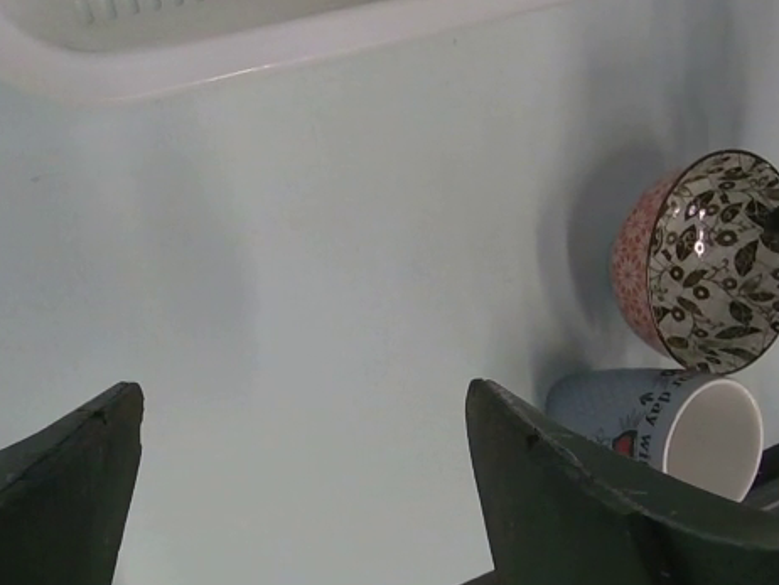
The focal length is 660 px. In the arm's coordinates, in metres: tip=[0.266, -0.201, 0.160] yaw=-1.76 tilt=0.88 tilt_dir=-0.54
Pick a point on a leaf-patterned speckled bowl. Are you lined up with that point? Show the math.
Leaf-patterned speckled bowl: pixel (703, 280)
Spot straight below the gripper: (179, 338)
Offset right in the picture ~ 0.306 m
Offset up in the picture ~ 0.020 m
Picture right, in the arm's axes = (cos(yaw), sin(yaw)) = (cos(-1.76), sin(-1.76)) = (-0.188, -0.982)
Picture up, in the arm's axes = (-sin(yaw), cos(yaw)) = (0.982, -0.188)
Move = offset right * picture right + offset up * picture up = 0.306 * (-0.188, -0.982) + 0.020 * (0.982, -0.188) = (-0.038, -0.304) m
Target = tip + move = (0.266, -0.201) + (-0.038, -0.304) = (0.228, -0.505) m
Length of the move = sqrt((-0.038)**2 + (-0.304)**2) = 0.306 m
Lined up (within 0.02 m)? 0.306 >= 0.02, so no
